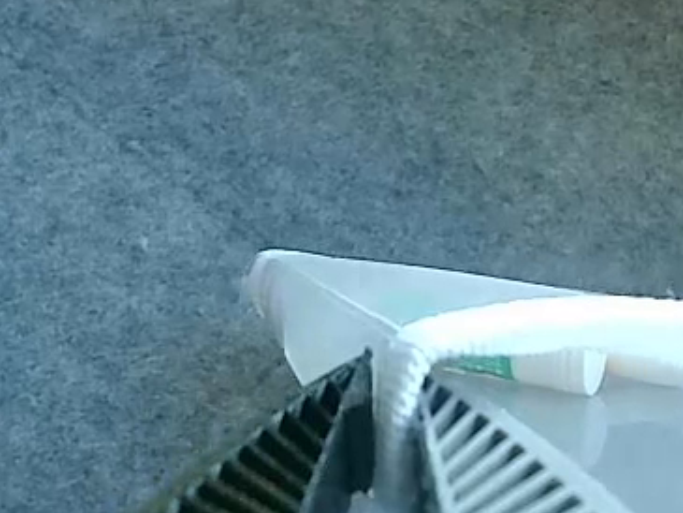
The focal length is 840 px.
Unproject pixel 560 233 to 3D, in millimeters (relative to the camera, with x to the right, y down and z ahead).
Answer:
(103, -11, 391)

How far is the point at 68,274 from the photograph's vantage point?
0.35 m

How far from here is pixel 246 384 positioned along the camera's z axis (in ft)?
1.12

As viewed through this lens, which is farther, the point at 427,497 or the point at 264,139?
the point at 264,139

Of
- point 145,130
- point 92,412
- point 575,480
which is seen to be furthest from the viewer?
point 145,130

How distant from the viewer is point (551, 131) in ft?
1.34

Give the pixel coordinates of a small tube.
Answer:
[537,366]

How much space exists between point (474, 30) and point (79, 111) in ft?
0.64

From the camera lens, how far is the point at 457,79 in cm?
41.3

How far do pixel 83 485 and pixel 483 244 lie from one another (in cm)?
19.4

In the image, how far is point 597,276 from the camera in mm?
385

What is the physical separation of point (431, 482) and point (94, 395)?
0.25 meters

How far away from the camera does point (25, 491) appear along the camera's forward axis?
12.49 inches

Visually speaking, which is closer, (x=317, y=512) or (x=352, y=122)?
(x=317, y=512)

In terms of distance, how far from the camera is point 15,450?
12.67 inches

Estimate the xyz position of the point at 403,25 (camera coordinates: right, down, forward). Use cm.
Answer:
(3.1, -11.5, 42.0)

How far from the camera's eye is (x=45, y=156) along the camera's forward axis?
0.37 metres

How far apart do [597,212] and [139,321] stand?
215mm
